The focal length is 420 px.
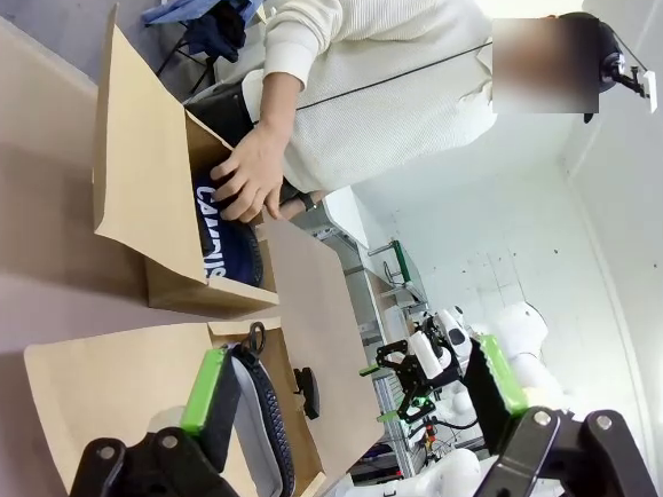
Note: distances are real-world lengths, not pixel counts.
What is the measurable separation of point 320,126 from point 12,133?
0.635 m

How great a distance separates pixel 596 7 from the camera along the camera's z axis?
2.077m

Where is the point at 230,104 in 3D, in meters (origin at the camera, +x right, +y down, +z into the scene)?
(-0.217, -0.309, 0.842)

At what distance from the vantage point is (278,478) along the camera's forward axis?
42.0 cm

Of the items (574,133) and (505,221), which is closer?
(574,133)

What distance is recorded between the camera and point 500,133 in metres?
3.041

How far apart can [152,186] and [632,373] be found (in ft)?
12.476

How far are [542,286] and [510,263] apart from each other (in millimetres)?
352

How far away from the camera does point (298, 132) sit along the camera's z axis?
0.867 meters

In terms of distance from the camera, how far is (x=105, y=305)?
1.258 feet

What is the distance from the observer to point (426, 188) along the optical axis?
3585 millimetres

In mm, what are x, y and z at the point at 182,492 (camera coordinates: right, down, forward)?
(-32, 53, 75)

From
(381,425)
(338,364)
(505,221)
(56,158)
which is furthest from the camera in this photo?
(505,221)

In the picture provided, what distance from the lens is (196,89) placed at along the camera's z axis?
2341 mm

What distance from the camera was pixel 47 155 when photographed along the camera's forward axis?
35.5cm

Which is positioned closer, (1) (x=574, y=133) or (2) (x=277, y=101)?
(2) (x=277, y=101)

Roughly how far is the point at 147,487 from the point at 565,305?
3703 millimetres

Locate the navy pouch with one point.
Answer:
[221,252]
